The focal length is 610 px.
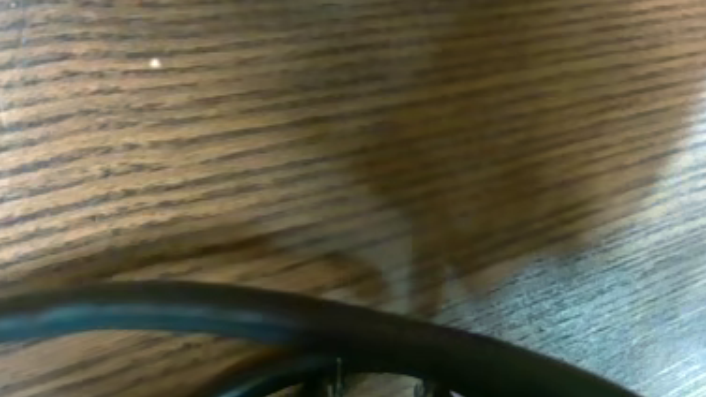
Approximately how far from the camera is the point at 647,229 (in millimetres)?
137

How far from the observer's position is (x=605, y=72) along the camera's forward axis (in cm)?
11.8

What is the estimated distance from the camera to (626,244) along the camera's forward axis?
135 millimetres

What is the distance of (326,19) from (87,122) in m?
0.036

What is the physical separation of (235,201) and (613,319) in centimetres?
9.7

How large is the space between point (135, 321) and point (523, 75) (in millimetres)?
76

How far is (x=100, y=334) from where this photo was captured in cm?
8.8

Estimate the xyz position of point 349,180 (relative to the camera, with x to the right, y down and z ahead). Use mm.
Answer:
(0, -3, 99)

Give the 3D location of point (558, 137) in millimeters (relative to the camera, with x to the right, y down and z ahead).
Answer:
(40, -12, 117)

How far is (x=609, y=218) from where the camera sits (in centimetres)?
13.0

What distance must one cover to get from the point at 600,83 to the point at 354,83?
0.178 feet

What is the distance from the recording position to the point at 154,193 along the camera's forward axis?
3.40 inches

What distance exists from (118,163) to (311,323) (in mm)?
35

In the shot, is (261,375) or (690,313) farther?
(690,313)

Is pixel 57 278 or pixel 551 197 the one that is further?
pixel 551 197

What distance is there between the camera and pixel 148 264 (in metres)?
0.089

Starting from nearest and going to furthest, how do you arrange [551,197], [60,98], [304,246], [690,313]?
[60,98], [304,246], [551,197], [690,313]

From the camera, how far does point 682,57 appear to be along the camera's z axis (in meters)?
0.127

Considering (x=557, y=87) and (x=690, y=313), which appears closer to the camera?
(x=557, y=87)

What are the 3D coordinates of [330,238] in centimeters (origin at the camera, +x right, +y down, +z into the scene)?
(-0.4, 0.7, 10.1)

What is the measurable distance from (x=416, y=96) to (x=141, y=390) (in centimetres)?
6.3

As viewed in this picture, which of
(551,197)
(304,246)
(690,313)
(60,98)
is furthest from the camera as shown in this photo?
(690,313)

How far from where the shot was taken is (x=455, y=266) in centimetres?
11.4
